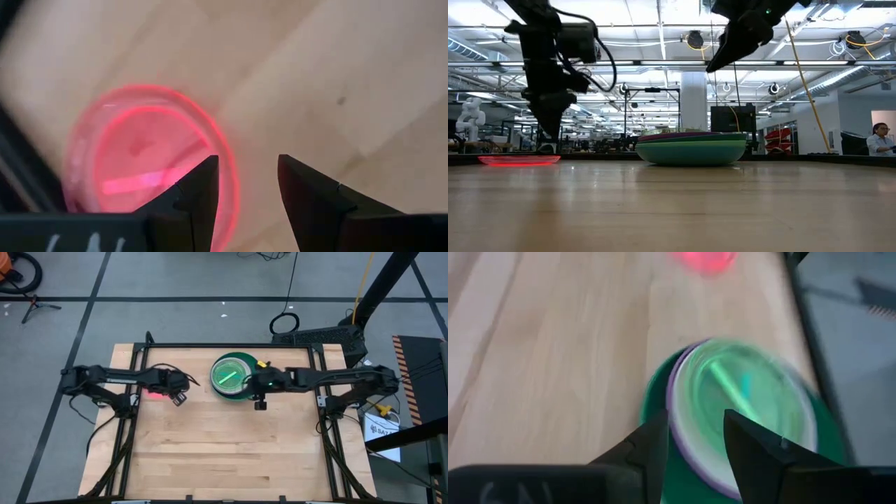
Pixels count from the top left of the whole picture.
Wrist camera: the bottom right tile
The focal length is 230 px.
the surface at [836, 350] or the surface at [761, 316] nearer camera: The surface at [761, 316].
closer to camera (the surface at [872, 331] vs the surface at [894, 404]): The surface at [894, 404].
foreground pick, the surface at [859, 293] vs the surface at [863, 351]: The surface at [863, 351].
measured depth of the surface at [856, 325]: 2.0m.
